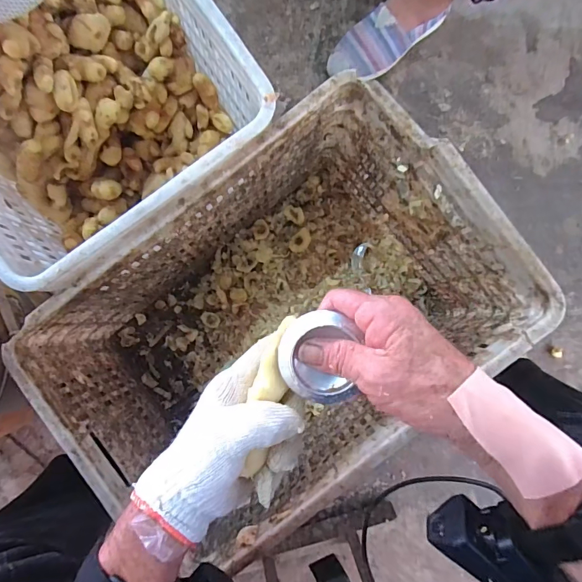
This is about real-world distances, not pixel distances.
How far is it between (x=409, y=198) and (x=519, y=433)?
375 millimetres

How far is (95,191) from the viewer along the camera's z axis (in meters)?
0.577

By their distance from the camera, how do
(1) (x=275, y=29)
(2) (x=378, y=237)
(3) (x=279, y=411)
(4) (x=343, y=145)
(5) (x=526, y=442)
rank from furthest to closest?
(1) (x=275, y=29) → (2) (x=378, y=237) → (4) (x=343, y=145) → (3) (x=279, y=411) → (5) (x=526, y=442)

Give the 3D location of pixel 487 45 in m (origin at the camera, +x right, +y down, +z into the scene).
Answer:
(0.346, -0.437, 0.762)

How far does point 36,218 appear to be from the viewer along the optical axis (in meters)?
0.590

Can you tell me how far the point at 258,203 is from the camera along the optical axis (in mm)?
609

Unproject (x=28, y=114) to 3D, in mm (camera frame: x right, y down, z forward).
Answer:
(-359, -240, 514)

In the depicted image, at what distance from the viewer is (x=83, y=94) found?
0.535m

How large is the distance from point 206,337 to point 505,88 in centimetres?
68.4

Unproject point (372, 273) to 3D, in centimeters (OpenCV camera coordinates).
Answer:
(12.9, -2.8, 67.1)

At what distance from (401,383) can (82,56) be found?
57.2cm

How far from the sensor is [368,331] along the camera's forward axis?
0.846 feet

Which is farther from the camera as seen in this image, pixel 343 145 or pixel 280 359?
pixel 343 145

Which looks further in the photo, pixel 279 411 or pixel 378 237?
pixel 378 237

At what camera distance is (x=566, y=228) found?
2.447 ft

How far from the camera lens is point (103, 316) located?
555 millimetres

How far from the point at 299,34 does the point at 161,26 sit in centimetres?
30.8

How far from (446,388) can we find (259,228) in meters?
0.499

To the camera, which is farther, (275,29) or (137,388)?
(275,29)

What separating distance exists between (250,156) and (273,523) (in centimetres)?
39.6

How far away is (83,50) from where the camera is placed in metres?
0.526

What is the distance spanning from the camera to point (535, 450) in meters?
0.224

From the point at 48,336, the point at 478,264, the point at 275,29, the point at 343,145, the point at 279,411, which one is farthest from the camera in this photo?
the point at 275,29
